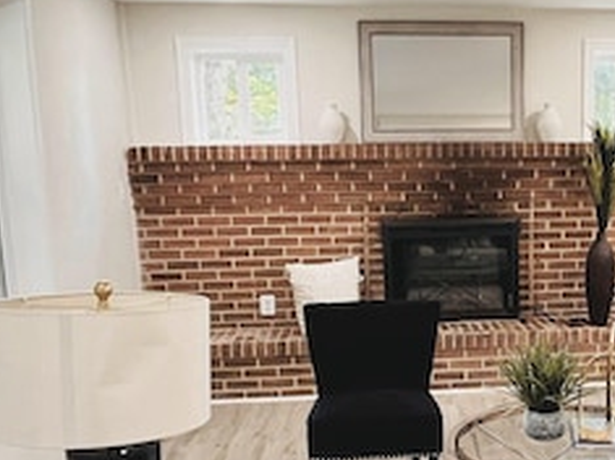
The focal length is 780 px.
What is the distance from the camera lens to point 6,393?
1.37m

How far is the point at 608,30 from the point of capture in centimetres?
513

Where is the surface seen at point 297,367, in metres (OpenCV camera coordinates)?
(-0.05, 0.84, 4.83)

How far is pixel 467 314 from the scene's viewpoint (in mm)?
5062

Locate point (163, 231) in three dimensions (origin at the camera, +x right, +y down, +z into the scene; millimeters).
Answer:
(-869, 26, 5346)

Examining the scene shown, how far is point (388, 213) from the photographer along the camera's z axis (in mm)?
5202

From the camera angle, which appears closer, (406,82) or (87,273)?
(87,273)

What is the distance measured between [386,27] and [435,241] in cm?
142

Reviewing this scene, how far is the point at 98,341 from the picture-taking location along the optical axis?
1.31 m

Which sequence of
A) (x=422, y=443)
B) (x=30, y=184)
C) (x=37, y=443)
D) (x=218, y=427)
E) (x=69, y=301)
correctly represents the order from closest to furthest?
(x=37, y=443)
(x=69, y=301)
(x=422, y=443)
(x=30, y=184)
(x=218, y=427)

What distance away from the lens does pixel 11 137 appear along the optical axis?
12.2 ft

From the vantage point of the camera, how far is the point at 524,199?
199 inches

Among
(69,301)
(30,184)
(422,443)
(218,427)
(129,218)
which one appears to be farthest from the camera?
(129,218)

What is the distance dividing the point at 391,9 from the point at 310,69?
2.15ft

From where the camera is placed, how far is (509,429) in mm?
2700

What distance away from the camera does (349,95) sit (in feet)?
17.5

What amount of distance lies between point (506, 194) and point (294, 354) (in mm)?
1720

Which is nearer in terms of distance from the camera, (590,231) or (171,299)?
(171,299)

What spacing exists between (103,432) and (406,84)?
14.0 ft

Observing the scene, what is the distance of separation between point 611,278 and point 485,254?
33.9 inches

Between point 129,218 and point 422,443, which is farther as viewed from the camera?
point 129,218

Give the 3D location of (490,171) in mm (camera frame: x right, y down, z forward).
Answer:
(1208, -392, 5082)

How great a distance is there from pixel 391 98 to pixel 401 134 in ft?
0.80
